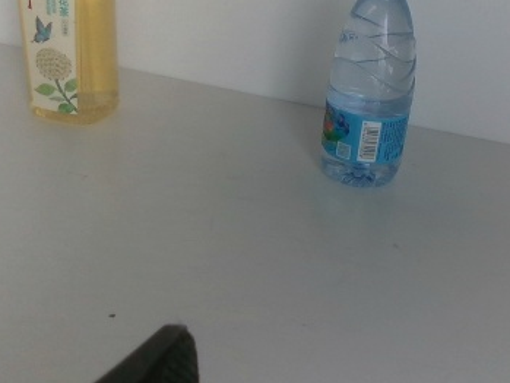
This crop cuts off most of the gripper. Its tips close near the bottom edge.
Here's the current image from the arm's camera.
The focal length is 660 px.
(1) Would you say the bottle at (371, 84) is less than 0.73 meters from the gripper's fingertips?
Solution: yes
